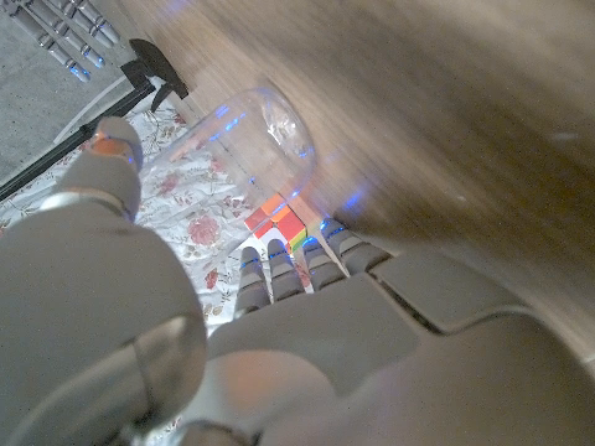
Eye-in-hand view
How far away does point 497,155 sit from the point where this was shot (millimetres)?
68 mm
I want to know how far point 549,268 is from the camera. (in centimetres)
7.7 cm
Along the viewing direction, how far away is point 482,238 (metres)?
0.090 m
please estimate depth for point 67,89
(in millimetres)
795 mm
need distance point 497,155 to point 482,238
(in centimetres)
3.1 cm
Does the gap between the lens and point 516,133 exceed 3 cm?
yes
